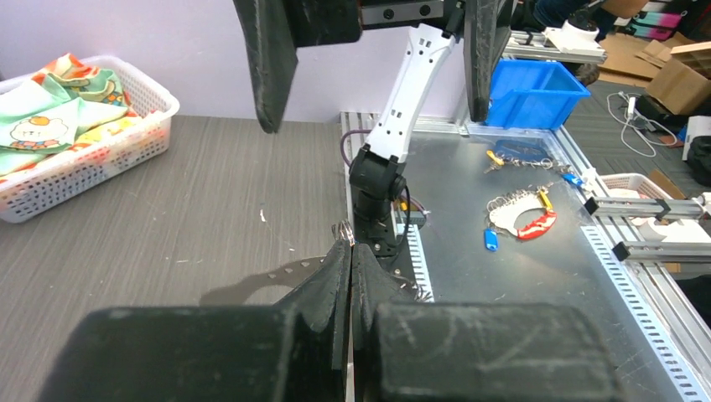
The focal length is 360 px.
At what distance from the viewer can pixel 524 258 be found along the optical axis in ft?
2.12

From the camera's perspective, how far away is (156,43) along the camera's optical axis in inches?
28.44

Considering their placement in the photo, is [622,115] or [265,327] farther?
[622,115]

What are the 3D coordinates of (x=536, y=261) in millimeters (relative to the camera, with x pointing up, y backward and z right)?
(-105, -646, 324)

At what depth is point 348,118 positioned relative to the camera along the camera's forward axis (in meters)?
0.87

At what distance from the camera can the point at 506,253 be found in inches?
25.56

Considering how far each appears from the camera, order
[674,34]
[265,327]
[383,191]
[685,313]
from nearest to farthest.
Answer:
1. [265,327]
2. [383,191]
3. [685,313]
4. [674,34]

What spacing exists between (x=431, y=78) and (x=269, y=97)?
0.41 meters

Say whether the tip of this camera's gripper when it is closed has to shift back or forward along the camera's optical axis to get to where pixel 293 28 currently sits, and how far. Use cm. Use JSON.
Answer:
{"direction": "forward", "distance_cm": 5.1}

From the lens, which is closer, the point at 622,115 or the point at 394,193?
the point at 394,193

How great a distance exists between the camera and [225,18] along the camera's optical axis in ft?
2.28

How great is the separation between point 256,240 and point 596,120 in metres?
2.91

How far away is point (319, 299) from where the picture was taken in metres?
0.08

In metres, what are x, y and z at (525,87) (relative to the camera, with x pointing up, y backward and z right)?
(0.315, -0.978, 0.462)

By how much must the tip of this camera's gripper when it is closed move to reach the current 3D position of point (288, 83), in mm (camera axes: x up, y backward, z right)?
(78, -33, -31)

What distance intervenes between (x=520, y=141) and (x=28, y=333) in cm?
98.6

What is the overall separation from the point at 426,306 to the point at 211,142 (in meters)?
0.80

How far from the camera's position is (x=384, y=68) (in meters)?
0.80

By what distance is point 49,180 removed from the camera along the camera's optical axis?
0.56 meters

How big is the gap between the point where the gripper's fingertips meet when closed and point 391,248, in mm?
478

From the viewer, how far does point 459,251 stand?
2.104 ft

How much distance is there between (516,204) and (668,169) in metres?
2.34

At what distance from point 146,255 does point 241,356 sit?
0.62 m

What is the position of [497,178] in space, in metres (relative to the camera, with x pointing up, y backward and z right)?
(0.054, -0.786, 0.309)

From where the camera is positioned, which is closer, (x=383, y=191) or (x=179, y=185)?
(x=383, y=191)

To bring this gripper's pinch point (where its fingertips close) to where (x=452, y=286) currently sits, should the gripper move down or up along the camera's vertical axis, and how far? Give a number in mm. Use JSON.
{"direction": "down", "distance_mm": 119}

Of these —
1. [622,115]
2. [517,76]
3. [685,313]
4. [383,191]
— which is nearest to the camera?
[383,191]
